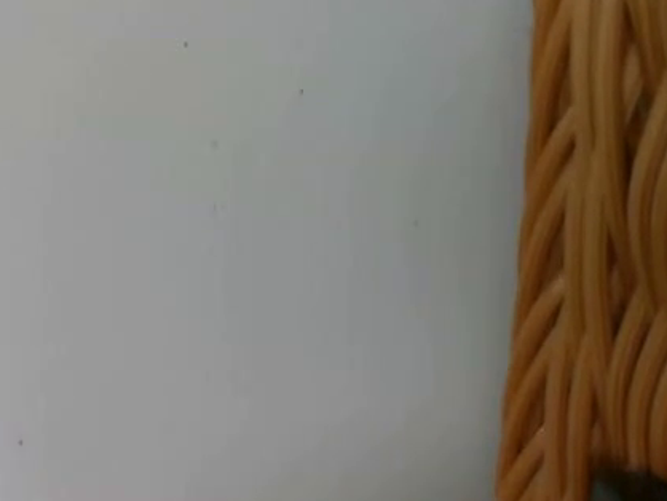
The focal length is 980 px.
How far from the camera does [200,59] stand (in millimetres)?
172

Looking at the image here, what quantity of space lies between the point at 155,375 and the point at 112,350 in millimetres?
10

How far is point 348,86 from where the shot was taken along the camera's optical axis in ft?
0.61

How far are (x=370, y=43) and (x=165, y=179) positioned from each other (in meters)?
0.05

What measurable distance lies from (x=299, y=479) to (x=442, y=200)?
0.211 feet

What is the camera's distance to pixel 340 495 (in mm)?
206

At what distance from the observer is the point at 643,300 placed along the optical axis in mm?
117

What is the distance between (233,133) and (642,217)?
8.5 centimetres

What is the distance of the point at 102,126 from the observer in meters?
0.17

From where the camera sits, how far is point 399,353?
0.20 metres

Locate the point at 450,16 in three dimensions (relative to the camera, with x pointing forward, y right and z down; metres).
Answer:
(0.189, 0.023, -0.045)

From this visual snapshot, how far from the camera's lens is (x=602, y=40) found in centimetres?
12.0

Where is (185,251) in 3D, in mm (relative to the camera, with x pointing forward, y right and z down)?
(178, -27, 0)

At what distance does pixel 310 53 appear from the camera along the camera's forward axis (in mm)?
182

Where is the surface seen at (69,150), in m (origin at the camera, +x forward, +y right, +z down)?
(0.163, -0.044, -0.017)

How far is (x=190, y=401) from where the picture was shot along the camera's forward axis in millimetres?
185

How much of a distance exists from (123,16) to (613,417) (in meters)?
0.10

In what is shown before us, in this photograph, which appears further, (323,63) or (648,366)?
(323,63)

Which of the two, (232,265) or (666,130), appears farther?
(232,265)

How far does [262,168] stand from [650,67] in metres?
0.09

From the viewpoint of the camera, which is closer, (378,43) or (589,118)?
(589,118)
